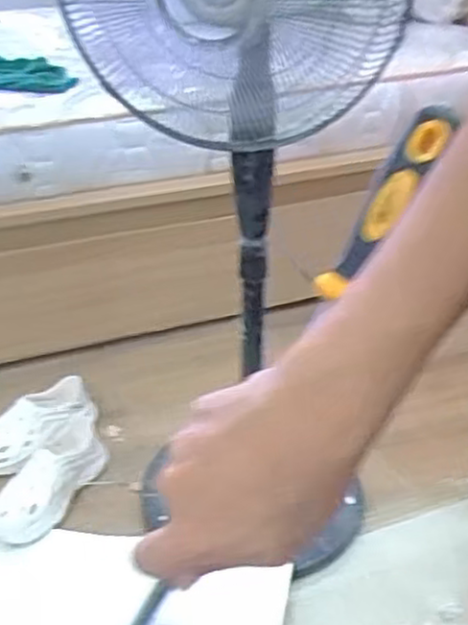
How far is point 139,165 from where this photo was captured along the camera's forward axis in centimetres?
153.5

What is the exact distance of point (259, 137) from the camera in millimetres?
915

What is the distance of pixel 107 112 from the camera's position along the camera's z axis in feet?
4.786

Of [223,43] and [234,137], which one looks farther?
[234,137]

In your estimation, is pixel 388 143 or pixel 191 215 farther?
pixel 388 143

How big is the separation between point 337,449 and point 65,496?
101.9 centimetres

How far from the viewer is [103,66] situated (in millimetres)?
903

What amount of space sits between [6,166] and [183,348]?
0.564 m

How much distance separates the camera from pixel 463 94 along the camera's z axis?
1.802 metres

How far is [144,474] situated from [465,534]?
1.828 ft

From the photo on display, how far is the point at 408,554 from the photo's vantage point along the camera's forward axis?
1173 mm

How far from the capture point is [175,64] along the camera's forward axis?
841 millimetres

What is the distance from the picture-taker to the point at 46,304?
1.578 meters

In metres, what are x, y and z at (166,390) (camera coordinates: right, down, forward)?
(-0.151, 0.173, 1.582)

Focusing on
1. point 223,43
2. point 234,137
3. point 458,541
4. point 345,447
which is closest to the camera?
point 345,447

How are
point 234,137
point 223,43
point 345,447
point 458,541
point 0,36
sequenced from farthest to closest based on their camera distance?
1. point 0,36
2. point 458,541
3. point 234,137
4. point 223,43
5. point 345,447

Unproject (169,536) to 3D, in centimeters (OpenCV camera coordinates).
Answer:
(-3.0, 10.2, 32.5)

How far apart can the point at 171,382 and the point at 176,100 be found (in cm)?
83.4

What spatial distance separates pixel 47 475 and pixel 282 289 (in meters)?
0.839

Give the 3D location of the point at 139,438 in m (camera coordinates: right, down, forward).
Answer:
(-0.184, 0.245, 1.385)

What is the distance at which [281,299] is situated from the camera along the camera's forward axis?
1849 millimetres

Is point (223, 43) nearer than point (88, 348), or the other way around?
point (223, 43)

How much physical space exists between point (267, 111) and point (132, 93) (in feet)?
0.556
